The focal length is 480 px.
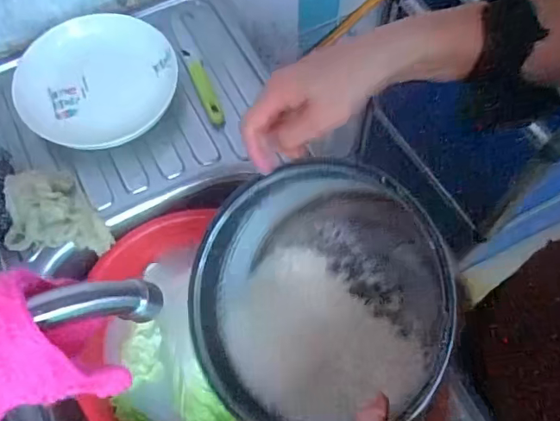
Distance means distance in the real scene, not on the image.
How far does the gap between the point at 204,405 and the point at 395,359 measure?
0.731ft

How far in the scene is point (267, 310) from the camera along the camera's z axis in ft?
1.595

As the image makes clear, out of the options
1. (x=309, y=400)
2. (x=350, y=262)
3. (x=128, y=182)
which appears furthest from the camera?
(x=128, y=182)

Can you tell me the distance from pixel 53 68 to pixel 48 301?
0.497m

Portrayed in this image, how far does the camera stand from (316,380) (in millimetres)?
446

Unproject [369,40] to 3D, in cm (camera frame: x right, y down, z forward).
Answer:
(6.2, -11.8, 34.5)

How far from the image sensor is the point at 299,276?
1.637ft

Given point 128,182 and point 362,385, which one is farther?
point 128,182

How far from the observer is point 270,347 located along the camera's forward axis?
1.514 ft

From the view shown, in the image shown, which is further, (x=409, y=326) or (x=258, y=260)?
(x=258, y=260)

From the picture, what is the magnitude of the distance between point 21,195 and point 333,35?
2.096 feet

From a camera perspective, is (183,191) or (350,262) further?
(183,191)

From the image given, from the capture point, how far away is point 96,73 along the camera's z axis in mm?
623

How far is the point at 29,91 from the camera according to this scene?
1.950 ft

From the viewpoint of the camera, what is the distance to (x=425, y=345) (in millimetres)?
439

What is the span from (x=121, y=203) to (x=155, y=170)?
5.7cm

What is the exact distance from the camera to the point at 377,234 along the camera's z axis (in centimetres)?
48.5

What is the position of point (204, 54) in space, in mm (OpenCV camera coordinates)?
(-101, -207, 653)

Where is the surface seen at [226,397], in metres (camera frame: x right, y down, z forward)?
(-0.046, 0.159, 0.399)

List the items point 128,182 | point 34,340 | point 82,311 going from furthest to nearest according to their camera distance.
point 128,182 > point 82,311 > point 34,340

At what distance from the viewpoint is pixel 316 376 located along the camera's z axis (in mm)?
447

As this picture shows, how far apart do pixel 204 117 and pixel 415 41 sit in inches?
12.84

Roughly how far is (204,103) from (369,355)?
36.5 cm
